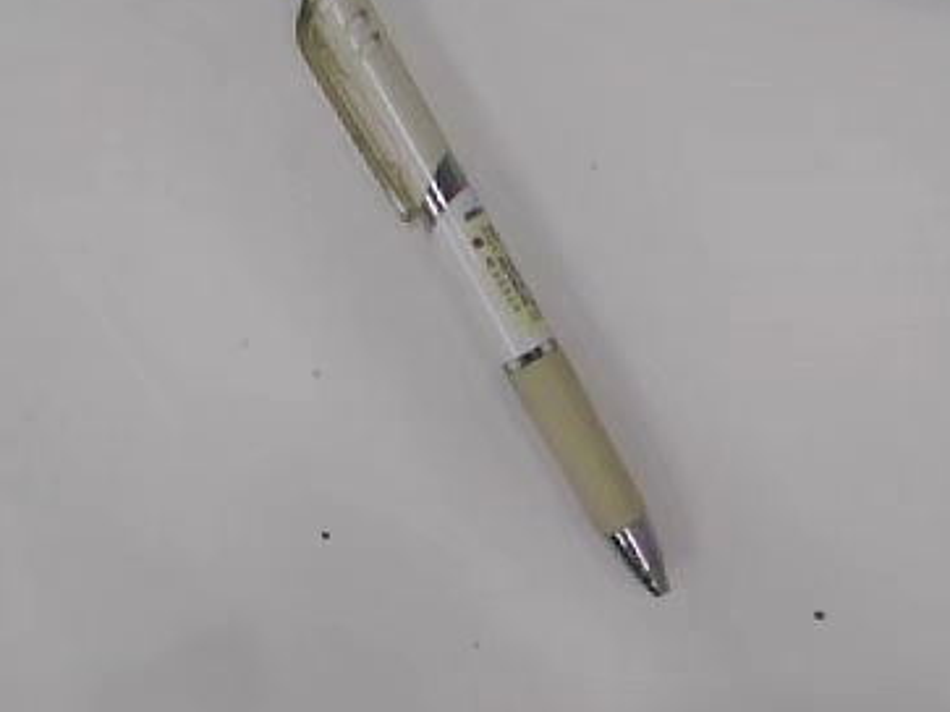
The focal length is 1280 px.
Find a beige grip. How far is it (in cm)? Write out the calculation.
Position in the image: (548, 388)
Edges: (534, 362), (625, 524)
Size in pixels = √((625 − 534)² + (524 − 362)²) = 186 px
Real size ≈ 3.6 cm
Distance from the camera = focal length × real size ÷ size in pixels = 1280 × 3.6 ÷ 186 = 24.8 cm
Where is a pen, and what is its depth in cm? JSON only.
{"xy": [351, 56], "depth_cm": 24.2}
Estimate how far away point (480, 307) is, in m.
0.25
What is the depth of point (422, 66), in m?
0.25
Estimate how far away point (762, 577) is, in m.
0.26
